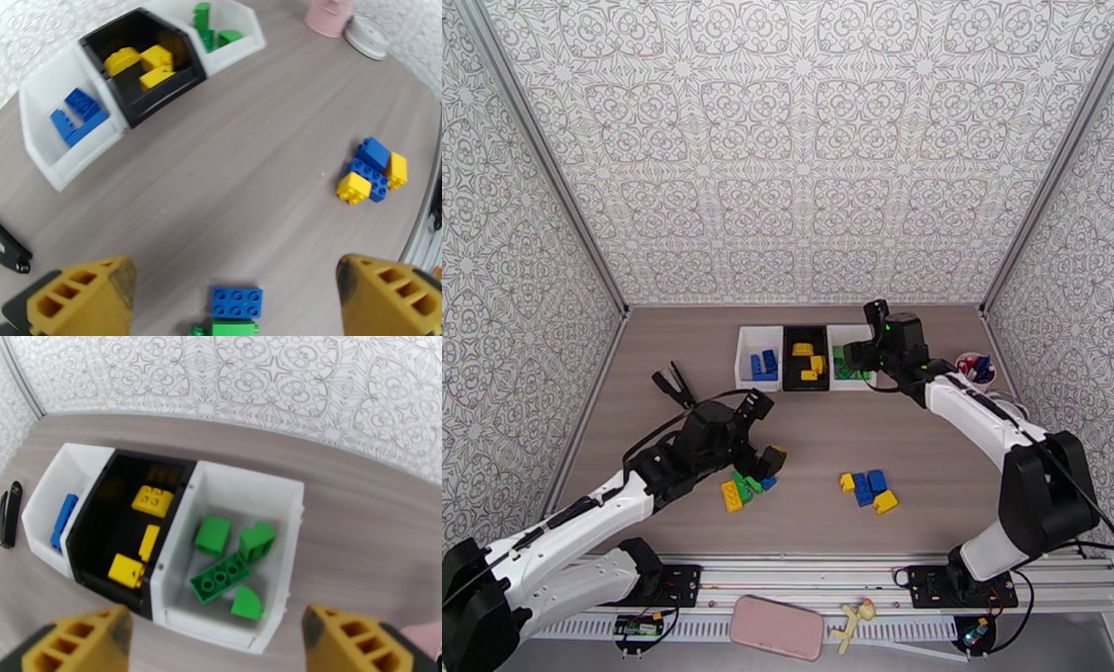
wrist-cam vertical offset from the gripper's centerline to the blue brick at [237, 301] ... Down 0.120 m.
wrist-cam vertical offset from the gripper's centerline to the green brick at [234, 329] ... Down 0.128 m.
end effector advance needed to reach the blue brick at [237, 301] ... 0.048 m.
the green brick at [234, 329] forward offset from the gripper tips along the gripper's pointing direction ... 0.019 m.
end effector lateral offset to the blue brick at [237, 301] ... Right 0.004 m.
